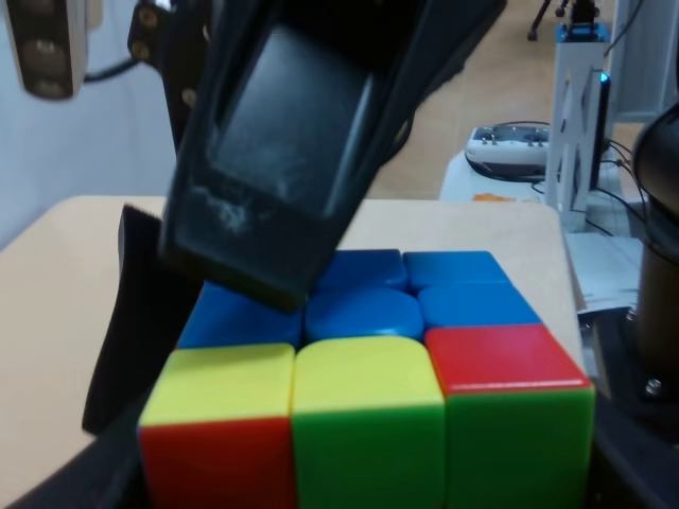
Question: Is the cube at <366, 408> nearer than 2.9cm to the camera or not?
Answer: No

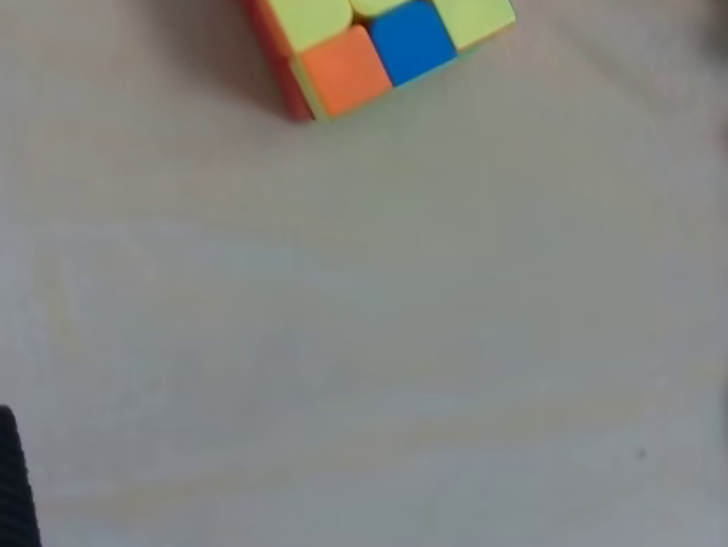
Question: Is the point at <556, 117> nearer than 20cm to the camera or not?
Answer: No

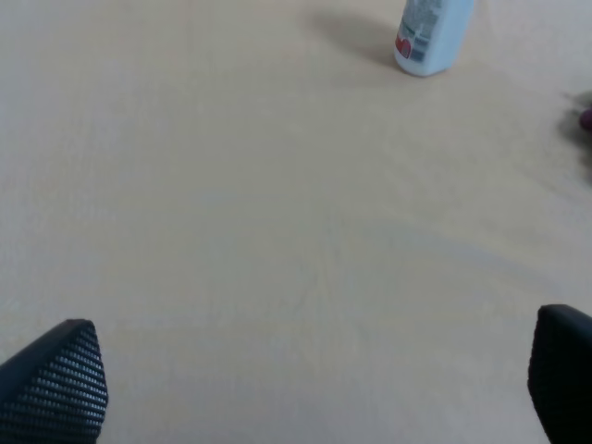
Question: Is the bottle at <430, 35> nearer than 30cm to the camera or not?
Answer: No

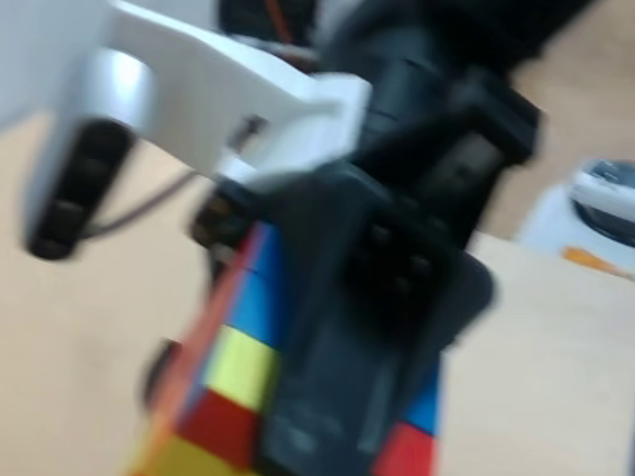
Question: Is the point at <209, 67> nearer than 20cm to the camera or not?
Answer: No

